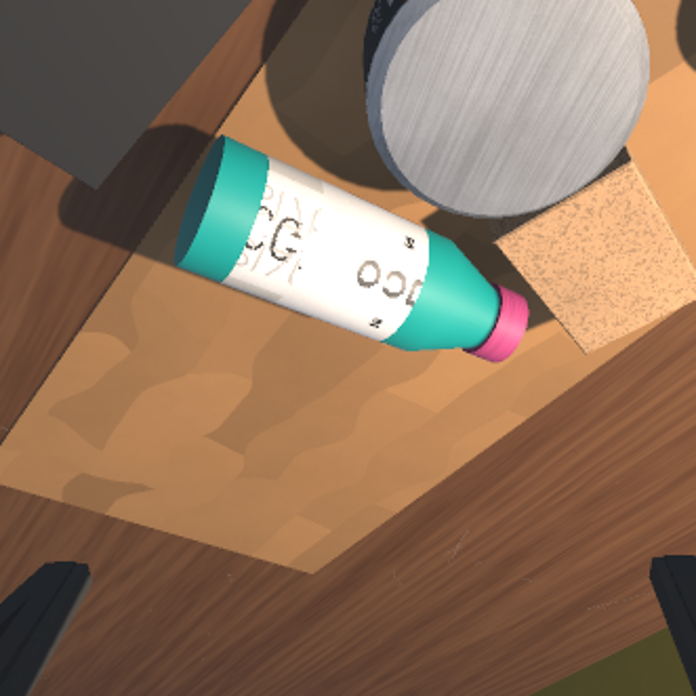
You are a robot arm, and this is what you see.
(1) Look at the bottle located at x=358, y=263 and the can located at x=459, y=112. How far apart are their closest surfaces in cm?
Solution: 1.7 cm
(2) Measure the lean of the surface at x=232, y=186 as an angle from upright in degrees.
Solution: 33 deg
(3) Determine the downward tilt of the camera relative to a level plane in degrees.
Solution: 44 deg
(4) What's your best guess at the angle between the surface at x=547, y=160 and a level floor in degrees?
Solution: 0 deg
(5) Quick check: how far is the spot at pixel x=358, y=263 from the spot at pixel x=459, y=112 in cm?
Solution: 6.0 cm
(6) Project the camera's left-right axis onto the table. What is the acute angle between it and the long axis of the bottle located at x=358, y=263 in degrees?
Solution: 28 deg
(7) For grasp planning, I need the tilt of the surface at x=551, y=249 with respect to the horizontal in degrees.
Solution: 0 deg
